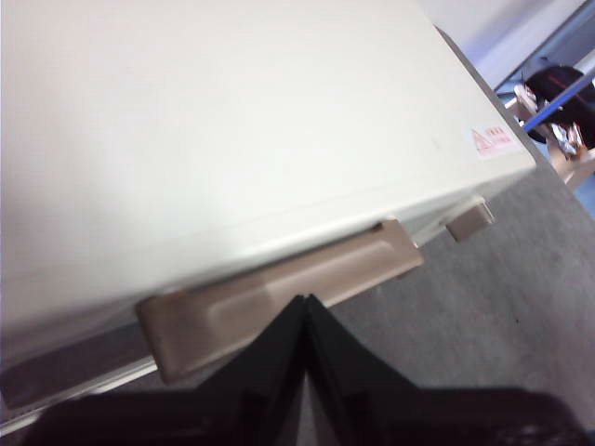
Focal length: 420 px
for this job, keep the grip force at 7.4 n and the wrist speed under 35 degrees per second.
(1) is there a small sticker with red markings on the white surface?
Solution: yes, there is
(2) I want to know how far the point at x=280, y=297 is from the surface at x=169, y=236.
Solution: 0.051 meters
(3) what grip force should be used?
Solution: 7.4 n
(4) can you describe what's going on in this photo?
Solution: a large white box-like piece with brownish-grey parts along its lower edge sits at an angle over a dark grey surface. a dark, blurry shape that looks like part of the gripper pokes in from the bottom. in the top right corner there's a blue bar and some cluttered dark items.
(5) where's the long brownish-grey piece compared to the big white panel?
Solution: it's just below the lower edge of the white panel.
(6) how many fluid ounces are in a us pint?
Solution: 16 fluid ounces
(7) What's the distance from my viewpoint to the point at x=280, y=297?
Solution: 0.170 meters
